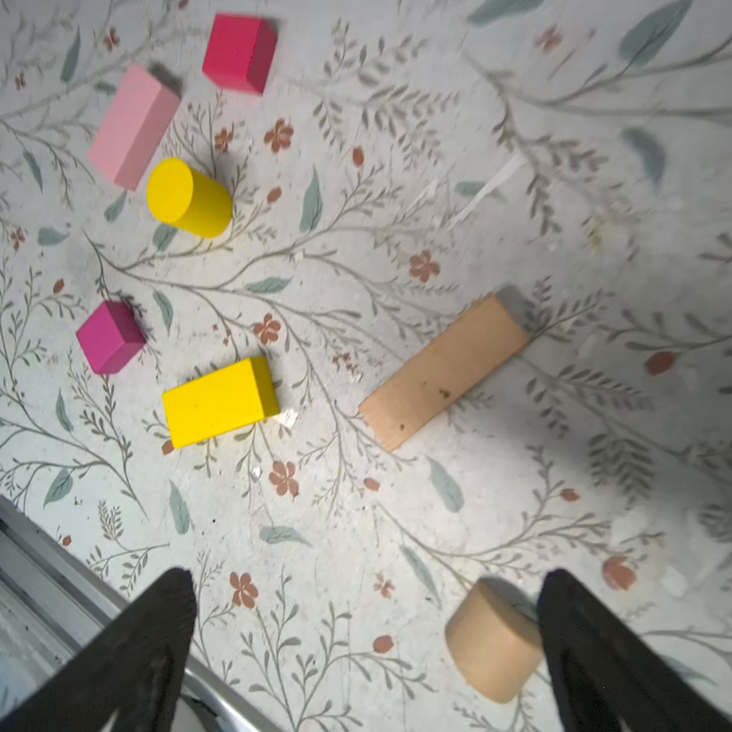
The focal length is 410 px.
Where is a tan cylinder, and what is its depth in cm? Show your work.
Position in the image: (493, 638)
Opposite edges: (463, 678), (519, 612)
Size in pixels = sqrt((519 - 463)^2 + (678 - 612)^2) = 87 px
True size ≈ 3.4 cm
Depth = focal length * true size / size in pixels = 410 * 3.4 / 87 = 16.0 cm
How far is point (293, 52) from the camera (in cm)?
21.6
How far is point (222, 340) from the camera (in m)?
0.229
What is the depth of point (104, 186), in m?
0.260
